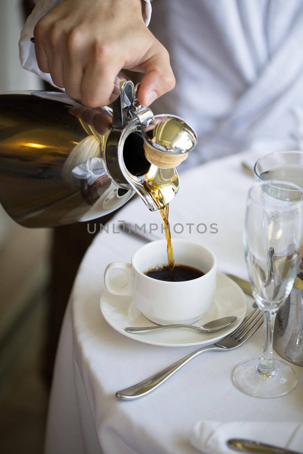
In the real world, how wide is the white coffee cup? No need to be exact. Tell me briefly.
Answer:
Around 9 cm across.
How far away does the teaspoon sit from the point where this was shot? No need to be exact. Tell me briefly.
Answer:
That's 64 cm.
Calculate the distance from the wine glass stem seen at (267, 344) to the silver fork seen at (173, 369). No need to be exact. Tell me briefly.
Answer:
They're about 9 cm apart.
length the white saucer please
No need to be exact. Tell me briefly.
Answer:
Around 15 cm, longest side.
